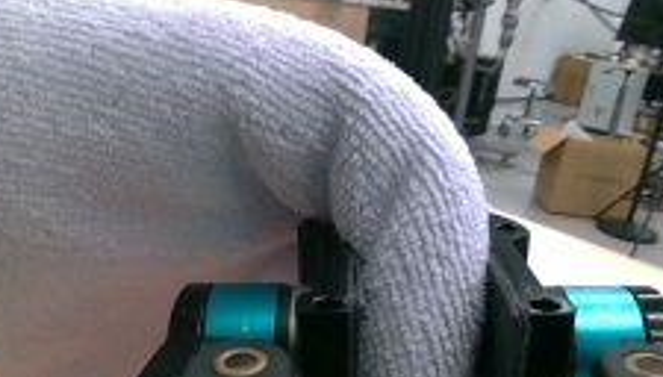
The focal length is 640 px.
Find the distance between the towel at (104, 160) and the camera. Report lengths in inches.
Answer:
3.7 in
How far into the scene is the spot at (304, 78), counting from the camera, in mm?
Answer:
88 mm
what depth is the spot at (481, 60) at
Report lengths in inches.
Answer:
170.4 in
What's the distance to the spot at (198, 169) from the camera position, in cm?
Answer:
9.3 cm
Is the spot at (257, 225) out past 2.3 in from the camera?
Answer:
Yes
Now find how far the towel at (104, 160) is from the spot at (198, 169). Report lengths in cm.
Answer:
1.4 cm
